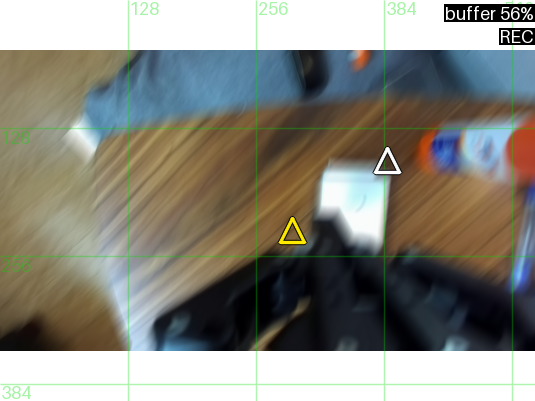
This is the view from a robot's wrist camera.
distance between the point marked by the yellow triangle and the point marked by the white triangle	8cm
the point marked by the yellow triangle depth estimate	22cm
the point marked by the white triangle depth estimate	21cm
